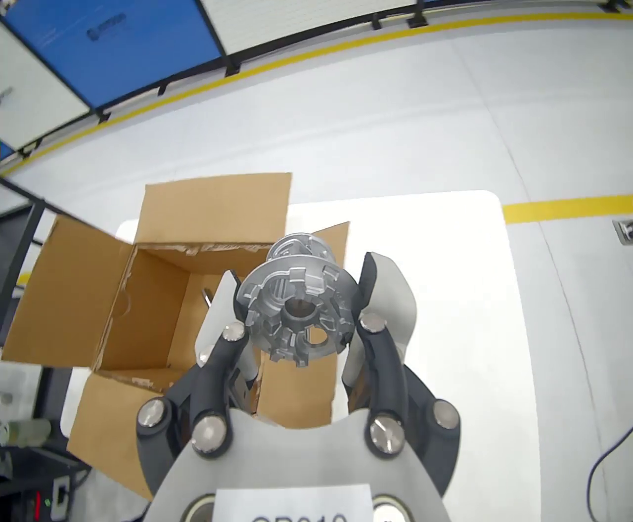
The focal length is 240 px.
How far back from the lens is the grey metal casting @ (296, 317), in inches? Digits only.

4.6

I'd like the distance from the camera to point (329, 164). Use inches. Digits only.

54.2

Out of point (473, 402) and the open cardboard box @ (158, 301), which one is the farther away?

open cardboard box @ (158, 301)

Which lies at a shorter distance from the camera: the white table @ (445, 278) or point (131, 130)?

white table @ (445, 278)

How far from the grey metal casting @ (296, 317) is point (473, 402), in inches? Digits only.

16.2

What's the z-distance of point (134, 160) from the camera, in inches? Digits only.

73.5

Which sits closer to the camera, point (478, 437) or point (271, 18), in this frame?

point (478, 437)

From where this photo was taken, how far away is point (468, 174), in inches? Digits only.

44.9

